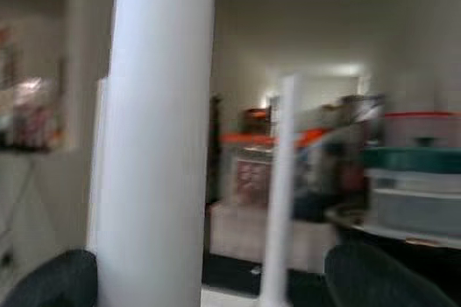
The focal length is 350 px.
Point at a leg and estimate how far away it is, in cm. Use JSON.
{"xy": [155, 134], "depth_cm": 8.4}
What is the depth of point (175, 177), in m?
0.085
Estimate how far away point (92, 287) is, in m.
0.085
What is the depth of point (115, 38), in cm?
10.1
